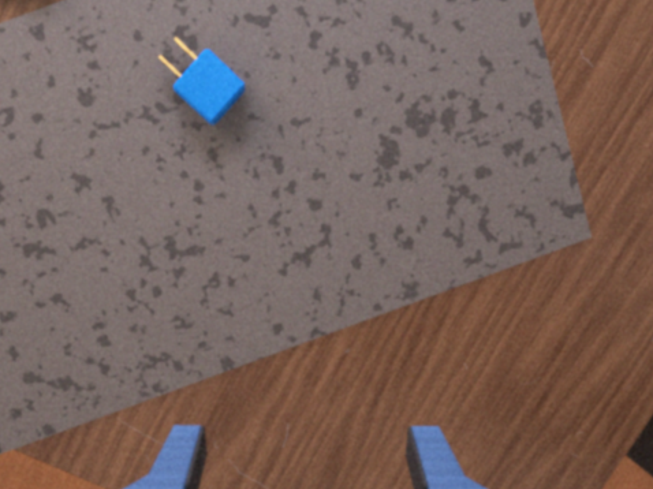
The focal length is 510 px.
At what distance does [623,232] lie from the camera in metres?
0.336

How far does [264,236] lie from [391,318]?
9.7 centimetres

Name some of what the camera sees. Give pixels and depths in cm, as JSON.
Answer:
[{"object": "plug", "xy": [208, 85], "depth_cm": 27.3}]

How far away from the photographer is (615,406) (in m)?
0.356

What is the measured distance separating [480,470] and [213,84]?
11.94 inches

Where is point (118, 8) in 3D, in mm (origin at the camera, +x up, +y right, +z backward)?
(130, -116, -277)

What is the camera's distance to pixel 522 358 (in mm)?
342

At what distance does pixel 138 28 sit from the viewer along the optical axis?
28.0 centimetres

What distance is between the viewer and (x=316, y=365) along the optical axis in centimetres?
32.5

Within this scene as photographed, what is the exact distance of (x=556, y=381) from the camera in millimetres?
347

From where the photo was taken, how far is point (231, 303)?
0.311 meters

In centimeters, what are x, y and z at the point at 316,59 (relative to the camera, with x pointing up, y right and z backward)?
(10.6, -0.6, -29.5)

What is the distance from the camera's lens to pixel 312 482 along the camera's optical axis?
13.28 inches
